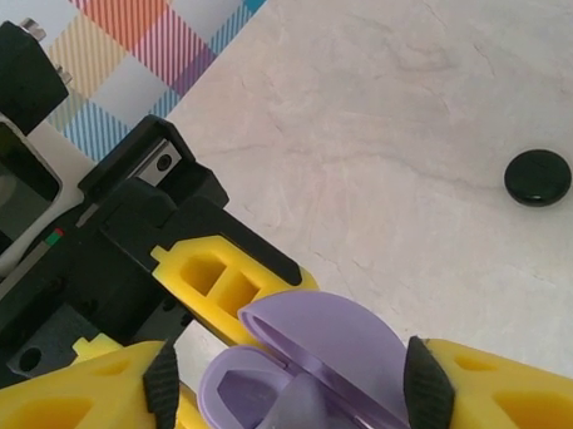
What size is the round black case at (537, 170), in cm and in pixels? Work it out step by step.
Real span ≈ 4.7 cm
Edges: (537, 149), (537, 206)
Span in pixels = 206 − 149 = 57 px
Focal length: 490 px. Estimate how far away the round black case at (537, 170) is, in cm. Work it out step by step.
Distance from the camera = focal length × real span / span in pixels = 490 × 4.7 / 57 = 40.4 cm
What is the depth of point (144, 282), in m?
0.156
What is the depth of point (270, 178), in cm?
56.0
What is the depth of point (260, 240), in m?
0.131
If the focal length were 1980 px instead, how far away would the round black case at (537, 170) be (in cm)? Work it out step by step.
Distance from the camera = focal length × real span / span in pixels = 1980 × 4.7 / 57 = 163.3 cm
